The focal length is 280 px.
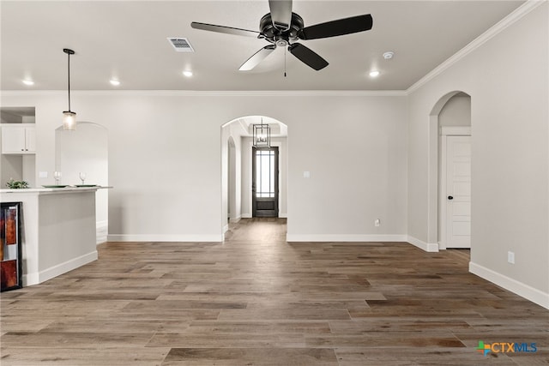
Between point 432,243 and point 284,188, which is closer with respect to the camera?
point 432,243

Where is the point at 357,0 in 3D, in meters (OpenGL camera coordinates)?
(0.78, 1.73, -2.66)

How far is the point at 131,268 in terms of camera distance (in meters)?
3.71

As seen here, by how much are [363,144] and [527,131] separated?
110 inches

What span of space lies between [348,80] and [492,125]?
2.29m

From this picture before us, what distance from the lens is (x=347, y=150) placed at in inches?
212

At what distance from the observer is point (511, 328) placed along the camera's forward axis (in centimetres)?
216

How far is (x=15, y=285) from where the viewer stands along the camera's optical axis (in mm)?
2967

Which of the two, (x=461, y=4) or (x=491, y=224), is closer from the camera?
(x=461, y=4)

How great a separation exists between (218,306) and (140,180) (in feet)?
12.2

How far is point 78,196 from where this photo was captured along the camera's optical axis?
3791 mm

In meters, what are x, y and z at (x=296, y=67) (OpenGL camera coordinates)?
(0.33, 1.72, -4.17)

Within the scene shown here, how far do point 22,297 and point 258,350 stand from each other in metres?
2.55

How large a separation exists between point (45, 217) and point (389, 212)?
5294mm

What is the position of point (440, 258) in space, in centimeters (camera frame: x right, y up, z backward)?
(249, -113, -421)

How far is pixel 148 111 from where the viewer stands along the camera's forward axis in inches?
213

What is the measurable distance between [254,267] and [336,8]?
10.3 feet

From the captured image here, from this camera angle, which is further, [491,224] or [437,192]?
[437,192]

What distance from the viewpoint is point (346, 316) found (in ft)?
7.71

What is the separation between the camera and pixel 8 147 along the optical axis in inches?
213

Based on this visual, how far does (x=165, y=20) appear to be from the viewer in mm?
2998

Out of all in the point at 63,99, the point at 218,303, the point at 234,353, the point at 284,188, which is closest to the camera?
the point at 234,353

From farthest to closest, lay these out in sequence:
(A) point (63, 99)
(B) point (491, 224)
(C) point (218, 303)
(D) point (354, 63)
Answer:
(A) point (63, 99) → (D) point (354, 63) → (B) point (491, 224) → (C) point (218, 303)
